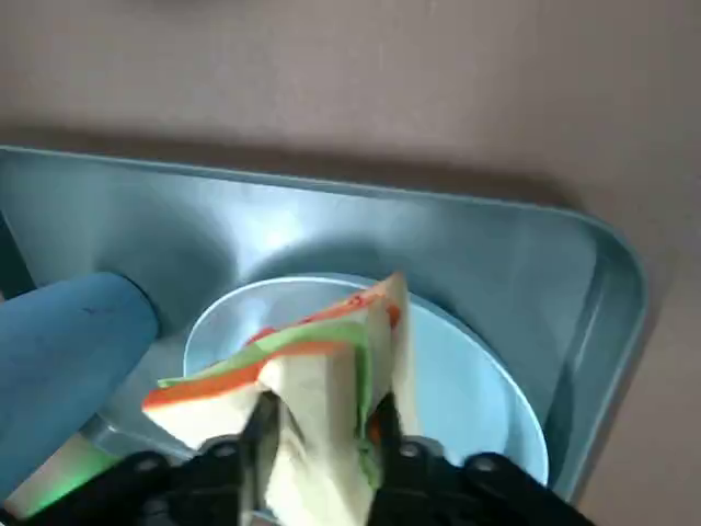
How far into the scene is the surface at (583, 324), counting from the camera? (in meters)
0.167m
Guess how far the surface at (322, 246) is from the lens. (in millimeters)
189mm
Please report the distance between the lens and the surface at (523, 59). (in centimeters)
13.4cm
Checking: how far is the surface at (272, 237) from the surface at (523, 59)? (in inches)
4.8in
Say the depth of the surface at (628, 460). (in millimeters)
194mm
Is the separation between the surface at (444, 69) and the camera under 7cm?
no
